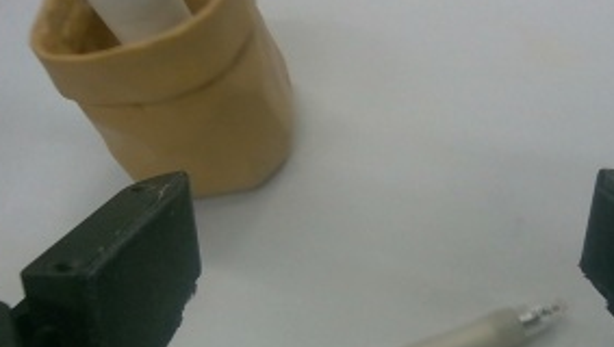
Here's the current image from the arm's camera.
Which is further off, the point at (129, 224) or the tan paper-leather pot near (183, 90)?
the tan paper-leather pot near (183, 90)
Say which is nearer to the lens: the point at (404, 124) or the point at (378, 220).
the point at (378, 220)
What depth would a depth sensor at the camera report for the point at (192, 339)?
0.162 metres
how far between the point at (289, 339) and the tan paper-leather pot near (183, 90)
0.086 metres
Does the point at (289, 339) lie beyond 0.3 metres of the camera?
no
